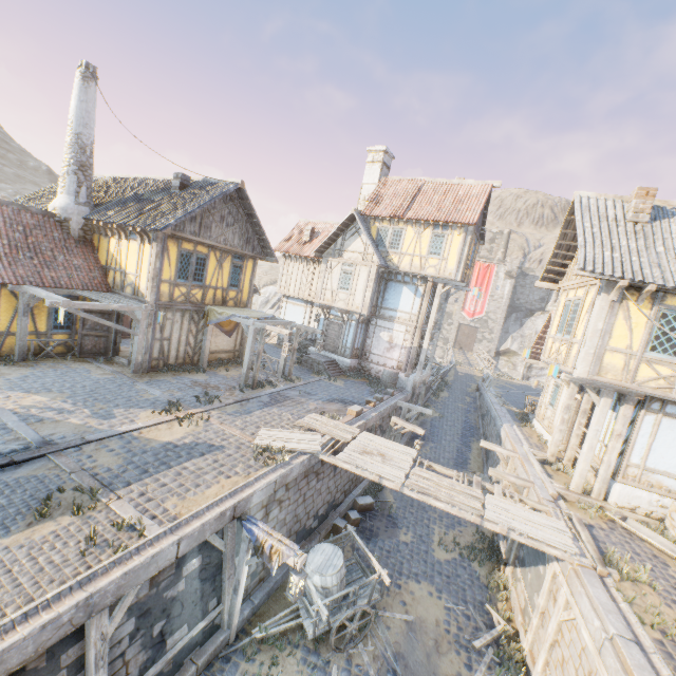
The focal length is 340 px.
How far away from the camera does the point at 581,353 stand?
1031 centimetres

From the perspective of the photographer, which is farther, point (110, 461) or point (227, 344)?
point (227, 344)

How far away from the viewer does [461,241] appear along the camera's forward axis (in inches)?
730

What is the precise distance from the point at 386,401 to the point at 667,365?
10.5 m

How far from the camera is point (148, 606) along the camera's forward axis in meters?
6.01

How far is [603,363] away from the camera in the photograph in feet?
33.1

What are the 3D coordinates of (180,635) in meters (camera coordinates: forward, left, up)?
(6.68, 3.12, -5.87)

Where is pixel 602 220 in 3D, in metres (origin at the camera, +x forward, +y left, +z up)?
(10.88, -8.51, 3.79)

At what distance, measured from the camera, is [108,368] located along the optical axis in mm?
14000

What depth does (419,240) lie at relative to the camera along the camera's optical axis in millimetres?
19531

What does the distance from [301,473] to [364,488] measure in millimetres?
5510

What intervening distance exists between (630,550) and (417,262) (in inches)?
590

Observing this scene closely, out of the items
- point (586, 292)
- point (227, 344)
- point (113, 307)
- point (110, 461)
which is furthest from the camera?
point (227, 344)

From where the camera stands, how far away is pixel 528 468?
12438 millimetres

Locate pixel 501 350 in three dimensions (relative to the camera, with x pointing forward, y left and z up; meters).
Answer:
(50.72, -24.49, -1.82)

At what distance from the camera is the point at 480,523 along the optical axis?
861 cm

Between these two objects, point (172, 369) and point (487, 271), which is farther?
point (487, 271)

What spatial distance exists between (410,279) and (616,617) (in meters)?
16.5

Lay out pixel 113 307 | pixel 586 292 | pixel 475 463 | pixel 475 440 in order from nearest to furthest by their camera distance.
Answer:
pixel 586 292
pixel 113 307
pixel 475 463
pixel 475 440

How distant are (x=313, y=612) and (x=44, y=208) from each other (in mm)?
21004

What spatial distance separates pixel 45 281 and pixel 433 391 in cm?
2500

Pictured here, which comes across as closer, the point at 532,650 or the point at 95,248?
the point at 532,650

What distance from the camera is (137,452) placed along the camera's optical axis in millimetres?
8633
